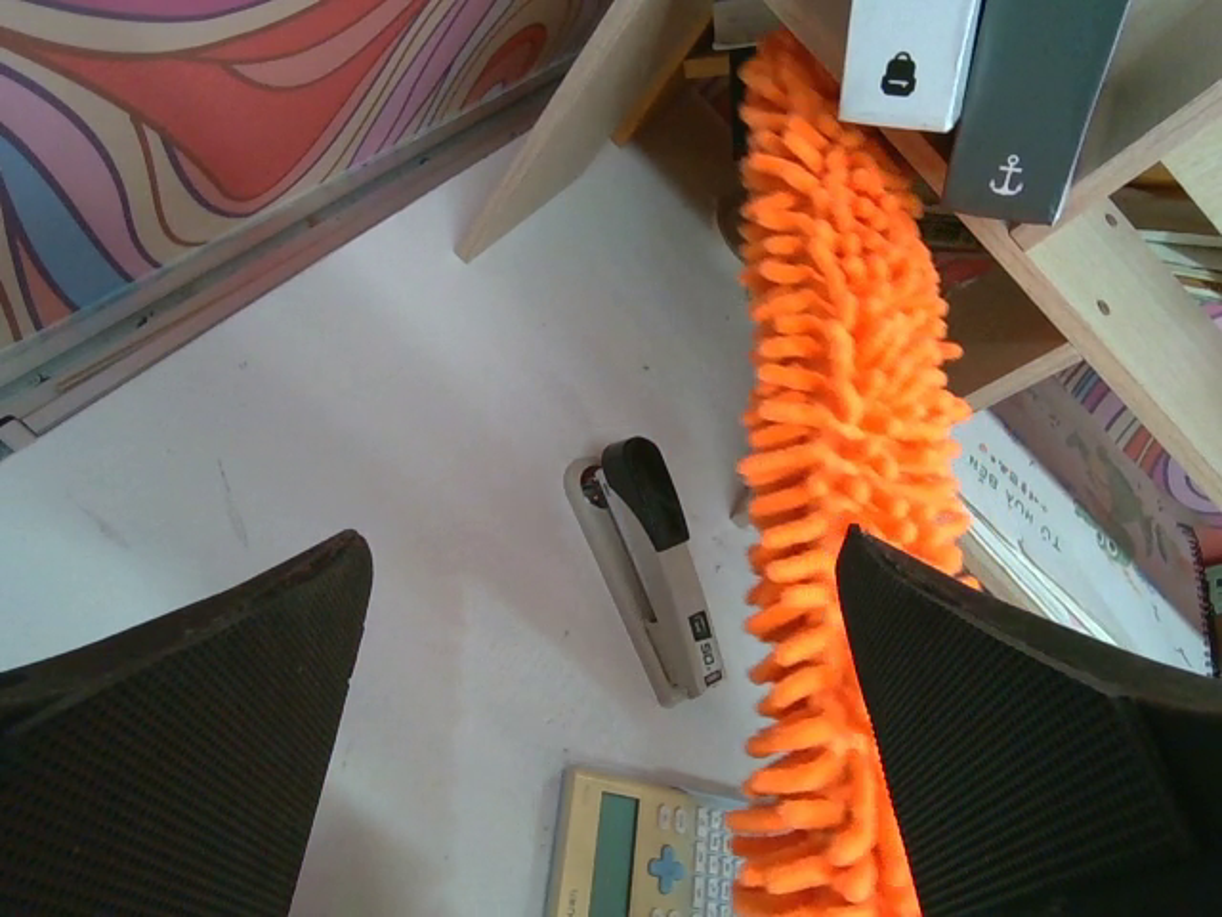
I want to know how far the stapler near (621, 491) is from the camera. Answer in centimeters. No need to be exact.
42cm
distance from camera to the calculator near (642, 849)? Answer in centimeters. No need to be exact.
37cm
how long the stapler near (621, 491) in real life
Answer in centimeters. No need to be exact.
14cm
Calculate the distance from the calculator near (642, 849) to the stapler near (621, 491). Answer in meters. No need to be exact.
0.18m
